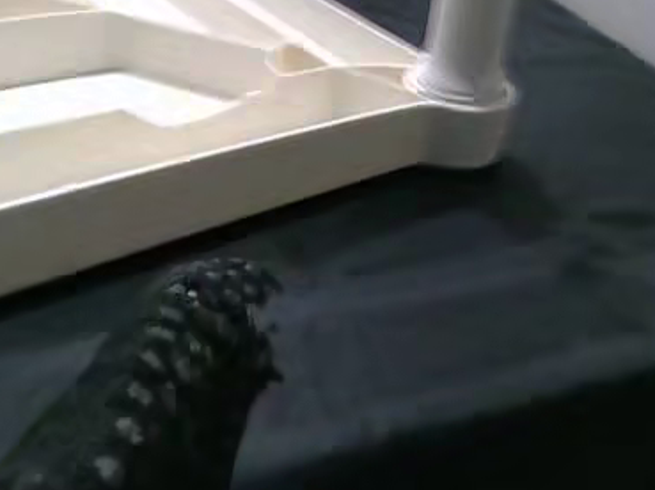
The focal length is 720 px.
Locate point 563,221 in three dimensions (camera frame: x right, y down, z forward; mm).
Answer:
(111, -11, 328)

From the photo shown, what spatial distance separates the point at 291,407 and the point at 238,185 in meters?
0.10

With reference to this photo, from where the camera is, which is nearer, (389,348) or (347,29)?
(389,348)

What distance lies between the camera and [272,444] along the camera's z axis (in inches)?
8.56

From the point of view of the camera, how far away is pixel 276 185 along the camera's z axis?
301 mm

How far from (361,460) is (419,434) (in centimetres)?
2.1

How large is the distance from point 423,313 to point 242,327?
0.619ft

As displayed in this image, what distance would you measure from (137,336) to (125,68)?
0.34 meters

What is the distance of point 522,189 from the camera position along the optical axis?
34.5 cm

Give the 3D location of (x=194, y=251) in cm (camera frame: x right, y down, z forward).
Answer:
(-5.0, 0.2, 28.5)

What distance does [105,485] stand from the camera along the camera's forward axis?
0.06 metres

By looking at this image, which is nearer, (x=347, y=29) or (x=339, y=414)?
(x=339, y=414)

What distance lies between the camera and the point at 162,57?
389 mm

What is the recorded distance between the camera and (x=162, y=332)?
0.259ft

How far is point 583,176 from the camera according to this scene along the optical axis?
362mm

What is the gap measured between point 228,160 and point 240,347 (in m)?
0.20

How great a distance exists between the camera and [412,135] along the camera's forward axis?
1.115 feet

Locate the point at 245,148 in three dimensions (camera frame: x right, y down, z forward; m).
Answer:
(-0.030, -0.037, 0.281)

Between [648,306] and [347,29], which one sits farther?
[347,29]

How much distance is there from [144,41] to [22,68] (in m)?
0.06

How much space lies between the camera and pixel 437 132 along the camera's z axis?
0.34 metres
